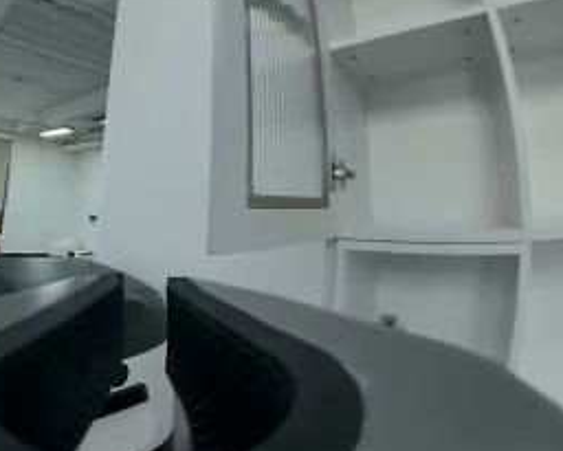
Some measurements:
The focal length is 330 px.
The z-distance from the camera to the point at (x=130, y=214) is 120 cm.
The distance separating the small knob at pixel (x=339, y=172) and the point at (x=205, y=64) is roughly 68 cm.
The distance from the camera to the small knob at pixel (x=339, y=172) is 56 cm.
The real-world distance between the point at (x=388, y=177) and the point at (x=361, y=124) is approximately 12 cm.
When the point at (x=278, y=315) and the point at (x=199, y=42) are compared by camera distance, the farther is the point at (x=199, y=42).
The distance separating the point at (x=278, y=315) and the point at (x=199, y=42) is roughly 111 cm.
